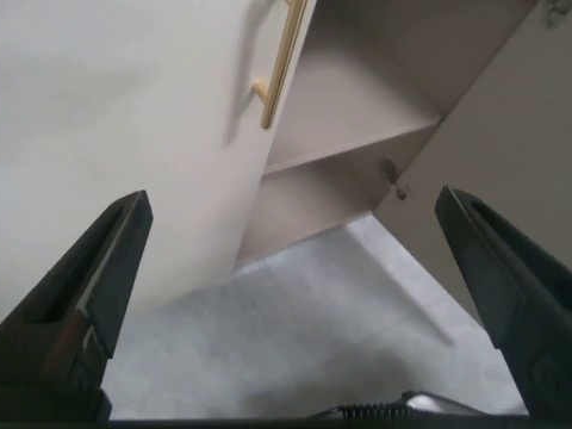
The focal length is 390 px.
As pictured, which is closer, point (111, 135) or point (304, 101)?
point (111, 135)

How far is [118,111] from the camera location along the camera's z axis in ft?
1.021

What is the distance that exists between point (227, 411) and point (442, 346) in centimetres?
53.9

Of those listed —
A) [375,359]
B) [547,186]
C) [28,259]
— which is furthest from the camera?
[375,359]

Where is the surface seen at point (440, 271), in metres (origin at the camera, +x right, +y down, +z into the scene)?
(0.330, 0.122, 0.849)

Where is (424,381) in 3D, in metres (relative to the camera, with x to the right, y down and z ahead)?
(0.312, 0.377, 0.882)

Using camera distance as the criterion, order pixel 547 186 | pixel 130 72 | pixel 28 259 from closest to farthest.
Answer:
pixel 130 72 < pixel 28 259 < pixel 547 186

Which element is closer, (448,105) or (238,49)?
(238,49)

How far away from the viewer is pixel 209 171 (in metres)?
0.450

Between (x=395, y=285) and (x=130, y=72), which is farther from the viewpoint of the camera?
(x=395, y=285)

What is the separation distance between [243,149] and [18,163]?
0.738 ft

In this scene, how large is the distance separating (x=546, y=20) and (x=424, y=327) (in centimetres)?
68.0

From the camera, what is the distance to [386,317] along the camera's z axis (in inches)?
37.22

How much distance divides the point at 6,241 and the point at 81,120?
0.538 ft

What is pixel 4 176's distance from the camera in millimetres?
305

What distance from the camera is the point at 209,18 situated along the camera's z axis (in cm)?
28.5

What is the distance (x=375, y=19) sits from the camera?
771mm

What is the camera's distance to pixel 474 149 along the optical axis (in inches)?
27.34

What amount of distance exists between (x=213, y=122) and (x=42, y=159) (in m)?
0.155

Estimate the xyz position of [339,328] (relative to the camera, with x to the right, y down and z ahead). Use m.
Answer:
(0.120, 0.260, 0.892)

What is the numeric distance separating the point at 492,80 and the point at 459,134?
10.4 cm

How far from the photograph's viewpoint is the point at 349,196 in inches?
37.81

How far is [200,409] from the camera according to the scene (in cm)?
71.4
